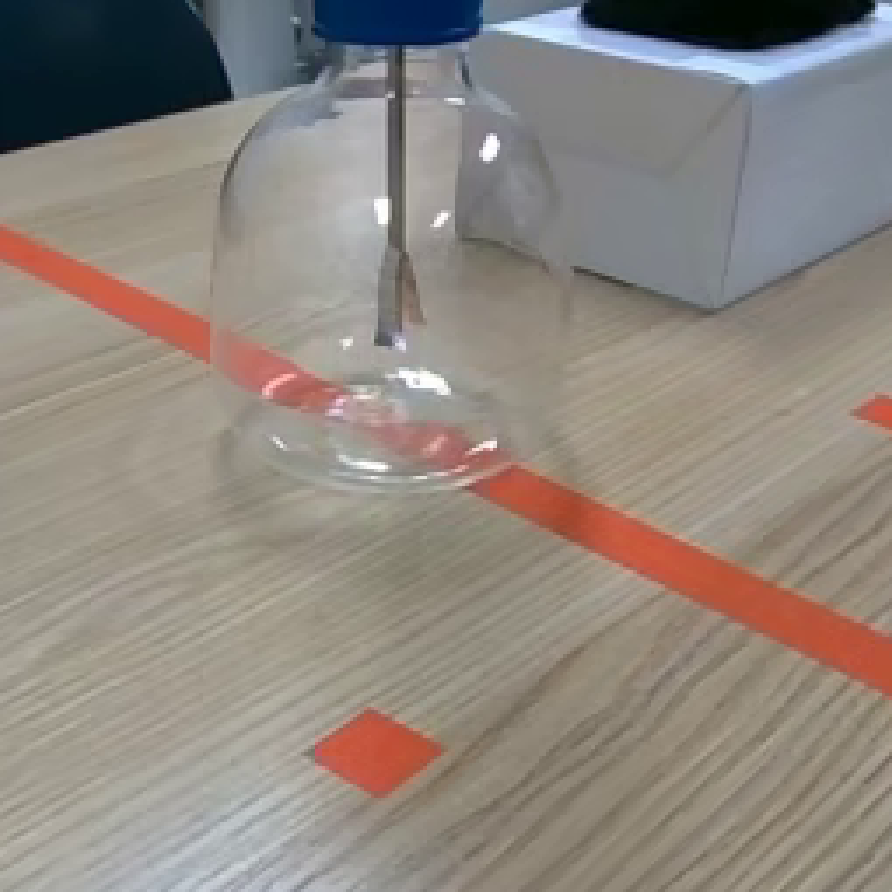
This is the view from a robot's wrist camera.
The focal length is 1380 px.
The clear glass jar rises ten centimetres from the table.
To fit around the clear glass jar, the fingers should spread nine centimetres.
